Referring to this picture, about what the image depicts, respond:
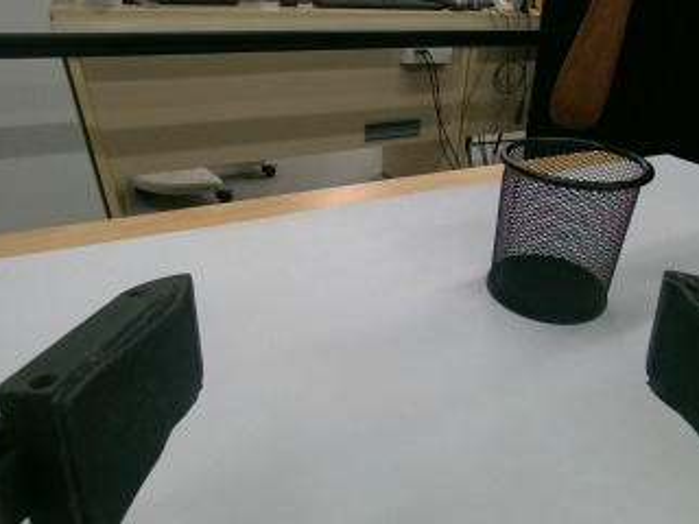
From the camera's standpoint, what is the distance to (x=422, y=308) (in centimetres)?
31.2

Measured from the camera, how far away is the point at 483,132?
1.70 meters

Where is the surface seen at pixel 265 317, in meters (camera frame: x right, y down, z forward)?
(-0.053, 0.036, 0.305)

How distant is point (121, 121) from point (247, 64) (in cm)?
37.0

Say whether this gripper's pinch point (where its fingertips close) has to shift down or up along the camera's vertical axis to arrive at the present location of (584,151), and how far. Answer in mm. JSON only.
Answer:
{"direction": "up", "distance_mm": 81}

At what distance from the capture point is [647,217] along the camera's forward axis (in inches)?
17.35

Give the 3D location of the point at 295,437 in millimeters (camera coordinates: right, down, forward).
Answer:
(-25, 83, 224)

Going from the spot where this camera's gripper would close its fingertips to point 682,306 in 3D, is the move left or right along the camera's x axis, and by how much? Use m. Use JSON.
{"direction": "right", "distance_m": 0.042}

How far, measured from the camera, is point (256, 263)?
14.38 inches

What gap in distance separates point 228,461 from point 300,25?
4.307 feet

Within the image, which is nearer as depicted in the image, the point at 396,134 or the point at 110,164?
the point at 110,164

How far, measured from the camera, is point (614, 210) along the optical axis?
261 millimetres

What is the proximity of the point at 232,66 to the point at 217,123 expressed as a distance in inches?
6.46

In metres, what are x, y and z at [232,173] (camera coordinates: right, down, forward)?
(-0.535, -0.407, 2.216)

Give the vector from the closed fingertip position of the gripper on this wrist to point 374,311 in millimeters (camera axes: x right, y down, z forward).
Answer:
(1, 25, 198)

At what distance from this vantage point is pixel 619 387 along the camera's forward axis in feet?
0.82

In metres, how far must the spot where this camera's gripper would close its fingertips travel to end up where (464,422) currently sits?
0.14

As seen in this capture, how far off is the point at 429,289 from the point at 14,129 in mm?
1241

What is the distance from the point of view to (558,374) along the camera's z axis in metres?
0.26

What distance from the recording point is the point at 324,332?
0.958 feet

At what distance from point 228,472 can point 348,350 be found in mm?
95

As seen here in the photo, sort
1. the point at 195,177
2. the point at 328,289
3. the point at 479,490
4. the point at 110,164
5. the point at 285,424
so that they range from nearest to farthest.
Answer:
1. the point at 479,490
2. the point at 285,424
3. the point at 328,289
4. the point at 110,164
5. the point at 195,177

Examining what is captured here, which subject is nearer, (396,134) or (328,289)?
(328,289)

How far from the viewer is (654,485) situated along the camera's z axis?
0.20 metres

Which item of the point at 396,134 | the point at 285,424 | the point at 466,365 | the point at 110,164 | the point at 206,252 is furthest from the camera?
the point at 396,134

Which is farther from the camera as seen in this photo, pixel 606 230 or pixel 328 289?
pixel 328 289

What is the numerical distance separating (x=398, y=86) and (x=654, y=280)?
1317mm
